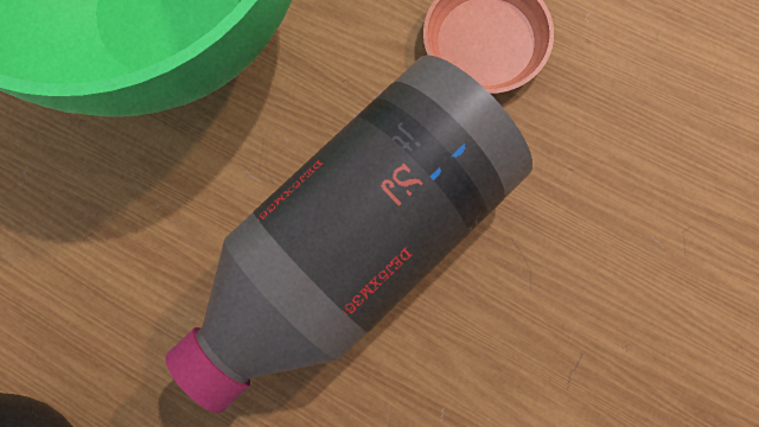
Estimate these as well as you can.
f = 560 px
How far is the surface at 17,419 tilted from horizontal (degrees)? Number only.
76
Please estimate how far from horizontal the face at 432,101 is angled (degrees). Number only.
16
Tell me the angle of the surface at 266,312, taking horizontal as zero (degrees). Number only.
34
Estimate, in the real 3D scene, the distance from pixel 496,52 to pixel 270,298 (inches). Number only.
6.1
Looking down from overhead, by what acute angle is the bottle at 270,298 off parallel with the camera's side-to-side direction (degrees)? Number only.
44
